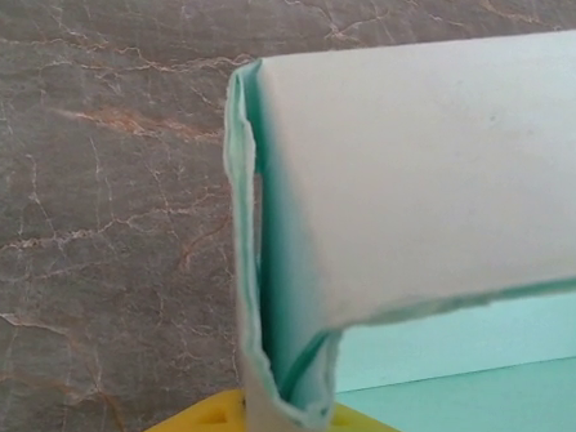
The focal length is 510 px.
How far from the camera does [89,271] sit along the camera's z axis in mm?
171

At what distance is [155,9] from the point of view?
226 millimetres

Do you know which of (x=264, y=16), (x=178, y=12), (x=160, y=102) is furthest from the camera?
(x=264, y=16)

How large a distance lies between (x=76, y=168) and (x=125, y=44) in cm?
6.3

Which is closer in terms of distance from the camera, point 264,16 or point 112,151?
point 112,151

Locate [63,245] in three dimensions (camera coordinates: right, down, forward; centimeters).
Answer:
(-7.7, 1.0, 17.1)

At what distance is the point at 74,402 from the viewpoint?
0.154 metres

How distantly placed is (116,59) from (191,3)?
2.00 inches

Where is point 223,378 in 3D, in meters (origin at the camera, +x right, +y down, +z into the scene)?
(-0.023, 0.057, 0.176)

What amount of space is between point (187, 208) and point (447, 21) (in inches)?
8.36

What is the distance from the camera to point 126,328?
0.169 m

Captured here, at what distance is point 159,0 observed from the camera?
0.752ft

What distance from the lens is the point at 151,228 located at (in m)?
0.186

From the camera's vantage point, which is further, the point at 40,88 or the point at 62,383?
the point at 40,88

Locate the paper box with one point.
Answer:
(468, 170)

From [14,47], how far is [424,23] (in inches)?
8.66

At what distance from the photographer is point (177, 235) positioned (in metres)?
0.189

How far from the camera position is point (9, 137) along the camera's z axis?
0.178 m
